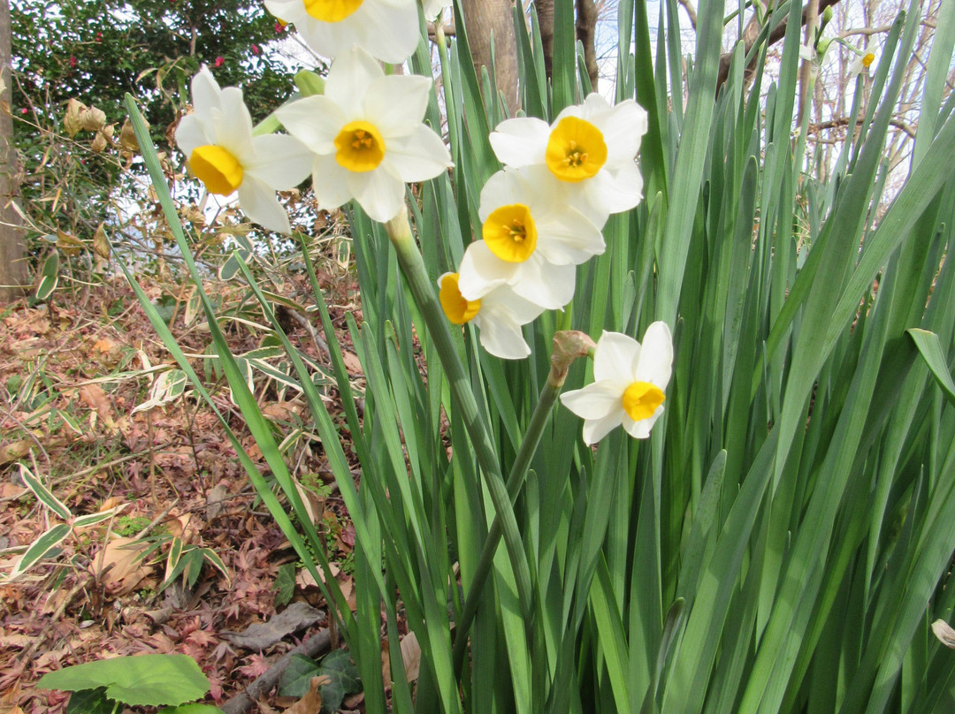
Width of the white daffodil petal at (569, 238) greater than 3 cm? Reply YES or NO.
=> NO
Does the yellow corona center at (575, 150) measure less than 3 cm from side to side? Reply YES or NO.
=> YES
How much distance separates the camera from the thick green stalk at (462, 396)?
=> About 17 cm
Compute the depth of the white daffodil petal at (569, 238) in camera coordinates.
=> About 15 cm
